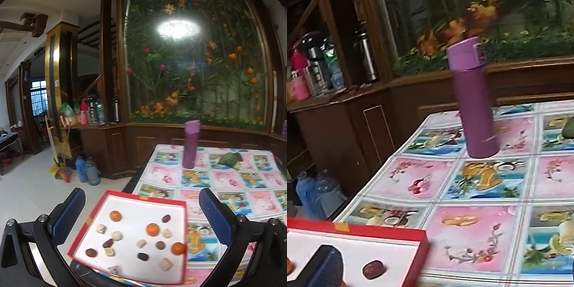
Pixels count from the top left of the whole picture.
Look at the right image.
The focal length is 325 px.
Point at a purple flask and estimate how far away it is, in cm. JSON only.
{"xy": [472, 98], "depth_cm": 57.8}
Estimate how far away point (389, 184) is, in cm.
59.5
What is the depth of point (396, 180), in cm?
60.5
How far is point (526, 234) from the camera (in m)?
0.41
